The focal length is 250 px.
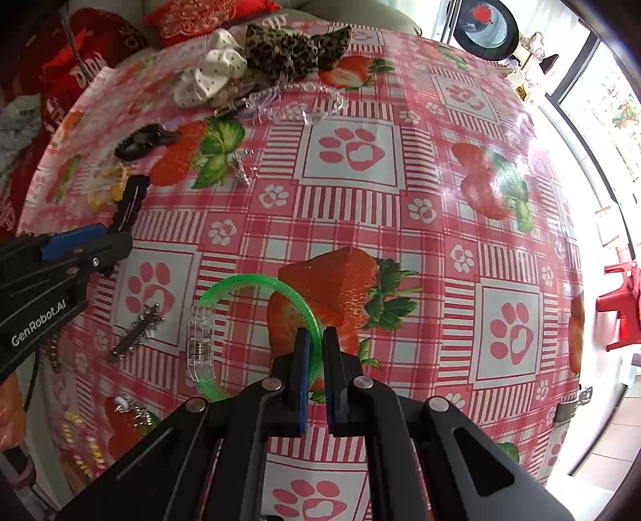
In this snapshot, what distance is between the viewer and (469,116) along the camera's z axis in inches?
6.77

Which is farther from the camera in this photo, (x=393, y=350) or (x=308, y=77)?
(x=308, y=77)

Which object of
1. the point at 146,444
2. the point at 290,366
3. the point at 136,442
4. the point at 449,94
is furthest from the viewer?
the point at 449,94

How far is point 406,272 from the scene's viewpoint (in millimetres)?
138

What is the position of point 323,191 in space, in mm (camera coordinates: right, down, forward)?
(6, -53, 153)

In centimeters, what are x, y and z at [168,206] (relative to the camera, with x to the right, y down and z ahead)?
(-10.9, -5.0, 15.7)

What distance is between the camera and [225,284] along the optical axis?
0.132 metres

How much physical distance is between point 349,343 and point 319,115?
0.564 feet

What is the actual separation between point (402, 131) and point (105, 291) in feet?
0.881

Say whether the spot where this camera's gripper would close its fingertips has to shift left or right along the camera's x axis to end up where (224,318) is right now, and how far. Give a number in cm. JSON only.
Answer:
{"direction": "left", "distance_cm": 5.3}

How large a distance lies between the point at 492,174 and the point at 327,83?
0.170 m

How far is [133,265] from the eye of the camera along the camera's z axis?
147 mm

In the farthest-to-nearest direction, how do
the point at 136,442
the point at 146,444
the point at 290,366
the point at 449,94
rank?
the point at 449,94
the point at 136,442
the point at 290,366
the point at 146,444

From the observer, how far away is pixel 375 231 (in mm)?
145

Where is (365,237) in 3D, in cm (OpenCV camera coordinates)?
(3.1, -2.2, 14.4)

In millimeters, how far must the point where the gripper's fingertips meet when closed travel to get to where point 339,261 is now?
47

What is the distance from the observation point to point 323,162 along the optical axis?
15.9cm

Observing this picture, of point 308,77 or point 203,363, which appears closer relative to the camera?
point 203,363

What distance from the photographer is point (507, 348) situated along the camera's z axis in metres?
0.123

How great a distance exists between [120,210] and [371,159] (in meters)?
0.190

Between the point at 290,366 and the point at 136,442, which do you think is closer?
the point at 290,366

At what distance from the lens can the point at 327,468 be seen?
0.369 feet

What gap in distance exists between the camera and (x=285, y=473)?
0.113m

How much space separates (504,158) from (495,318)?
15.1 cm

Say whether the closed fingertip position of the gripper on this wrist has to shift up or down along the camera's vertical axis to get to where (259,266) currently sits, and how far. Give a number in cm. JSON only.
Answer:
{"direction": "up", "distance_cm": 4.1}

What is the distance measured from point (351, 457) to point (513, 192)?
0.770ft

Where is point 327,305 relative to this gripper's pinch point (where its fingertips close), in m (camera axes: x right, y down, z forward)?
(0.006, -0.019, 0.007)
